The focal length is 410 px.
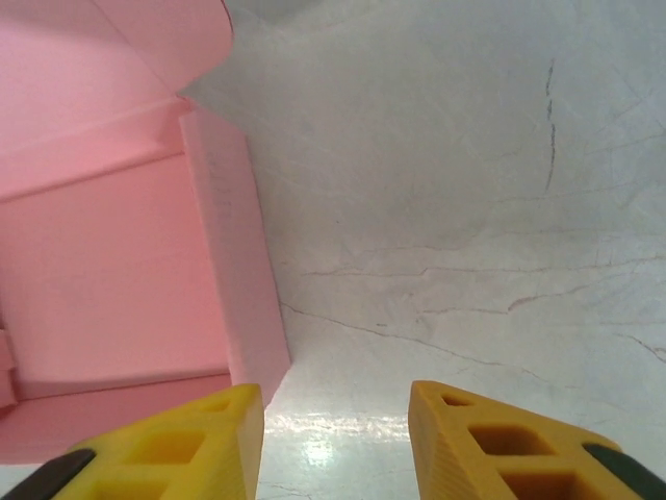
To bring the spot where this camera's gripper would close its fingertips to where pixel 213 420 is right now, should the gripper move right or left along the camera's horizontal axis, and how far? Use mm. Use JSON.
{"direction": "left", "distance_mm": 22}

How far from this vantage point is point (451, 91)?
153 mm

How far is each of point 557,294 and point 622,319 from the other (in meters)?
0.02

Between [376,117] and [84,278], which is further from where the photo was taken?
[84,278]

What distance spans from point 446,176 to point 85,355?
18.6 centimetres

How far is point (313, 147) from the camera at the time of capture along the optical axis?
165mm

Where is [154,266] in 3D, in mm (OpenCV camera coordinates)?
(-79, 7, 185)

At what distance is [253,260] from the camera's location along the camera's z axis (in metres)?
0.16

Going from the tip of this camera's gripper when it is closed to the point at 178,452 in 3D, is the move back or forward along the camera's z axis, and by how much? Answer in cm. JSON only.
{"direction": "back", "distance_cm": 2.0}

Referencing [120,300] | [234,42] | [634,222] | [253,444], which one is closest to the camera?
[253,444]

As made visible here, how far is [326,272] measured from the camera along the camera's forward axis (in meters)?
0.17

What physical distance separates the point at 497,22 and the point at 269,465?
0.665 feet

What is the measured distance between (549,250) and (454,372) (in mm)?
59

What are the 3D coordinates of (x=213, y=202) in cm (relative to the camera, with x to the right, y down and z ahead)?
(-3.8, -1.6, 13.4)

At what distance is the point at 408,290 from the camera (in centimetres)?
16.3

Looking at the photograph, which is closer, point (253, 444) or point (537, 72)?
point (253, 444)

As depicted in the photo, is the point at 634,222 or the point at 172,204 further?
the point at 172,204

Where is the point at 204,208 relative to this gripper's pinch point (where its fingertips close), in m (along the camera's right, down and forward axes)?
(-0.042, -0.049, 0.040)

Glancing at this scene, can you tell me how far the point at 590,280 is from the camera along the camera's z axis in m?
0.15

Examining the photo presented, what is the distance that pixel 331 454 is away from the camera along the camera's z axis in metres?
0.18

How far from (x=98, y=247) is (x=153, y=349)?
54mm

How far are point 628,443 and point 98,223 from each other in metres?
0.24

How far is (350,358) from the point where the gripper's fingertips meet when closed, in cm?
7.8

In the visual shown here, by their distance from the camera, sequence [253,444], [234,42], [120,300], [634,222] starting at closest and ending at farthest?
[253,444] < [634,222] < [234,42] < [120,300]

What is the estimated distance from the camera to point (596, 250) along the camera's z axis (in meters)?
0.15

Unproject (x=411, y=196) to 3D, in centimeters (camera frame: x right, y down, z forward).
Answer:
(3.2, -2.1, 15.9)

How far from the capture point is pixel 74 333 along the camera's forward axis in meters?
0.20
